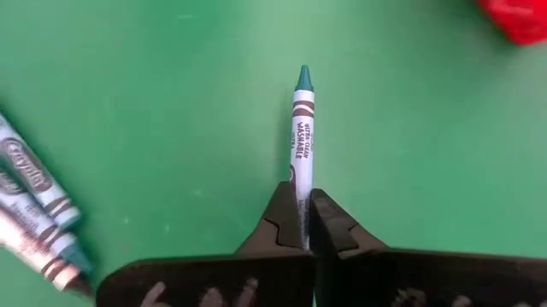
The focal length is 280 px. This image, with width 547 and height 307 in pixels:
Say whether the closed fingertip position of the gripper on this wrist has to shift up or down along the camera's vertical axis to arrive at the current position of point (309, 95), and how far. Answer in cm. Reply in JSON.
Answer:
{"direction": "up", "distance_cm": 4.3}

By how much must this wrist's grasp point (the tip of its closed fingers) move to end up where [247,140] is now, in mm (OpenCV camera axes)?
(-25, -26, 29)

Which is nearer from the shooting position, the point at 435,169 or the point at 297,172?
the point at 297,172

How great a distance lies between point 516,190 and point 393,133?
0.08m

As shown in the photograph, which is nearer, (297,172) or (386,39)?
(297,172)

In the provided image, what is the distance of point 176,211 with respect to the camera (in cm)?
12.7

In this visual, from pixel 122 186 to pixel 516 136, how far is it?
0.21 m

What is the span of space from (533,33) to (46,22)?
0.26 metres

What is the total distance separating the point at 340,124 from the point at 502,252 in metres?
0.11

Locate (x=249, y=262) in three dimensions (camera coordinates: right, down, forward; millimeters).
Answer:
(-4, 14, 37)

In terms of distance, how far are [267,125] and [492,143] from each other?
126mm

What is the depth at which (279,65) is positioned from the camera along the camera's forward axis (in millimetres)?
145

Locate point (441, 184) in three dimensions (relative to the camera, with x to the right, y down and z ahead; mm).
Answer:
(89, 16, 148)

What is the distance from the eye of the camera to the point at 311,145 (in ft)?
0.37

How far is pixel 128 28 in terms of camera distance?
14.0cm

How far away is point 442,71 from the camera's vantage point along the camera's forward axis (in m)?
0.16

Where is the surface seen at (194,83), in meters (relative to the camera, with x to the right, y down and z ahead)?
(-0.041, -0.036, 0.140)

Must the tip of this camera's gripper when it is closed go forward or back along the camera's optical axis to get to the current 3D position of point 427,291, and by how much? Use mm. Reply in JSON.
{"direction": "back", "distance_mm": 72}

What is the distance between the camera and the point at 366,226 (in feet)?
0.45

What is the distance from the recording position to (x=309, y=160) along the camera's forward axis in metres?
0.11

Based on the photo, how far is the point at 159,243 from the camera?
0.13 metres

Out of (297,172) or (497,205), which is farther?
(497,205)

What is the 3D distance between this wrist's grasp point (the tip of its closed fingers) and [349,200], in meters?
0.04

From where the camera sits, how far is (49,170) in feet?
0.41

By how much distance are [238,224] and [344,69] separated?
0.323 ft
